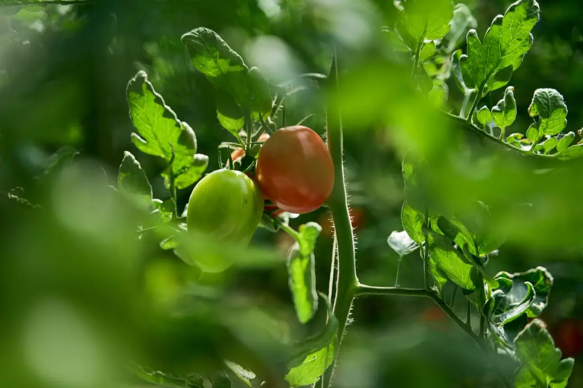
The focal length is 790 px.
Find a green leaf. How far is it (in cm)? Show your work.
Location: (163, 134)
Edge pixels: (130, 80), (195, 181)
Size in the image = √((195 - 130)² + (181 - 80)²) = 120 px
Real size ≈ 6.9 cm
Distance from the camera = focal length × real size / size in the image = 790 × 6.9 / 120 = 45.4 cm
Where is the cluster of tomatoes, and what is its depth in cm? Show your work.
Location: (270, 181)
Edge pixels: (189, 229), (326, 149)
Size in the image = √((326 - 189)² + (229 - 149)²) = 159 px
Real size ≈ 9.3 cm
Distance from the camera = focal length × real size / size in the image = 790 × 9.3 / 159 = 46.2 cm
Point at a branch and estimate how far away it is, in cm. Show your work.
Location: (421, 293)
Edge pixels: (359, 283), (482, 338)
Size in the image = √((482 - 359)² + (338 - 283)²) = 135 px
Real size ≈ 8.0 cm
Distance from the camera = focal length × real size / size in the image = 790 × 8.0 / 135 = 46.8 cm
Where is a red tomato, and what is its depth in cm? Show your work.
Location: (295, 169)
Edge pixels: (285, 127), (305, 212)
Size in the image = √((305 - 285)² + (212 - 127)²) = 87 px
Real size ≈ 5.2 cm
Distance from the camera = focal length × real size / size in the image = 790 × 5.2 / 87 = 47.2 cm
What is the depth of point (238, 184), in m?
0.449
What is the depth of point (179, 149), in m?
0.464
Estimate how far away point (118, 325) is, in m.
0.224
